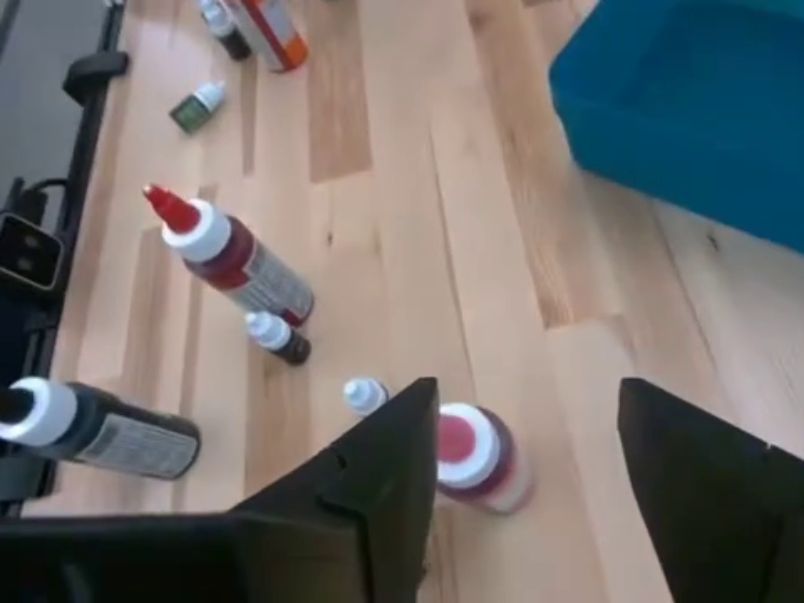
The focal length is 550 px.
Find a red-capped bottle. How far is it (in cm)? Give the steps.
Location: (228, 258)
Opposite edges: (201, 279), (246, 230)
Size in pixels = √((246 − 201)² + (279 − 230)²) = 67 px
Physical size ≈ 3.2 cm
Depth = focal length × physical size ÷ size in pixels = 550 × 3.2 ÷ 67 = 26.3 cm
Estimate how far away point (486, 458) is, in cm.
18.4
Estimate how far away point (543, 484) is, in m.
0.26
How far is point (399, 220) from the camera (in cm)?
34.9
